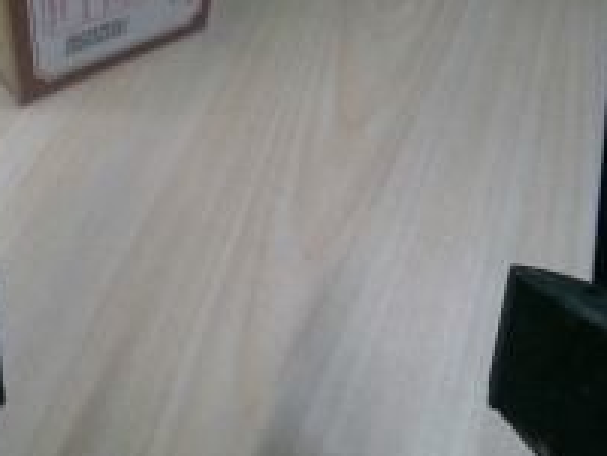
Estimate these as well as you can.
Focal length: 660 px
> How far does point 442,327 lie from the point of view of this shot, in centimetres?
Approx. 15.8 centimetres
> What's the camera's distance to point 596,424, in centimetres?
Approx. 8.1 centimetres
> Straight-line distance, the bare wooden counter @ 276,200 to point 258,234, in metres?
Approx. 0.011 metres
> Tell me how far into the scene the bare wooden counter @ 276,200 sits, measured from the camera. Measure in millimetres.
Approx. 163 millimetres
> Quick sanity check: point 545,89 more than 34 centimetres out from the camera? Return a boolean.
False
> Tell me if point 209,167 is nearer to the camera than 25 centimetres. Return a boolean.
True
